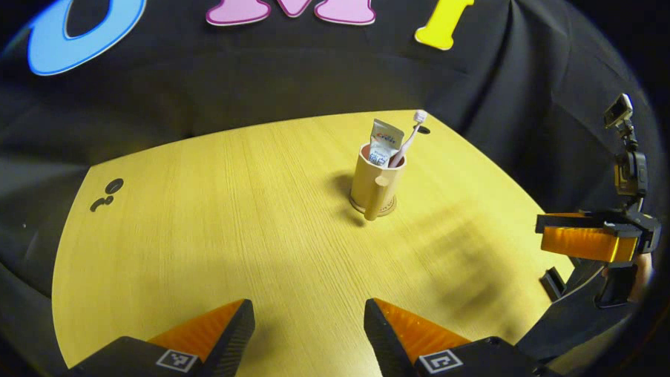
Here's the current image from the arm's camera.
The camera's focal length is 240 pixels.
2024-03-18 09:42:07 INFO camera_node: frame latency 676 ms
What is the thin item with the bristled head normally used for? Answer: Brushing teeth
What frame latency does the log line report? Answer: 676 ms
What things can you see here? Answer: Table, cup, toothbrush, tube, coaster, dark cloth, colourful letters, gripper fingers, another gripper
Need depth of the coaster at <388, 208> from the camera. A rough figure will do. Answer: Roughly 42 centimetres
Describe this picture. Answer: A wrist or gripper camera looks down at a wooden table where a cup holds a toothbrush and a tube, with dark cloth and colourful letters behind it.
